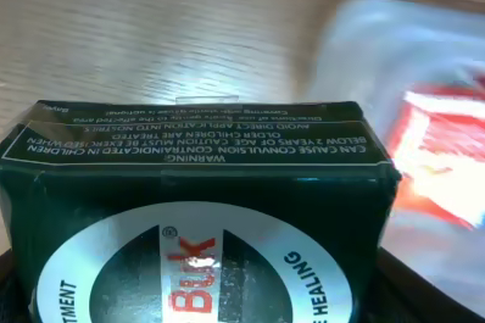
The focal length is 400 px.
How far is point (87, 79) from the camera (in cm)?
23.7
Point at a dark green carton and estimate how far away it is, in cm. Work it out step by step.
Position in the image: (195, 213)
Endpoints: (3, 212), (388, 212)
Size in the image = 388 - 3 = 385 px
True size ≈ 6.0 cm
Distance from the camera = focal length × true size / size in the image = 400 × 6.0 / 385 = 6.2 cm
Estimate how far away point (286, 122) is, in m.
0.071
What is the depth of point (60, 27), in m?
0.222
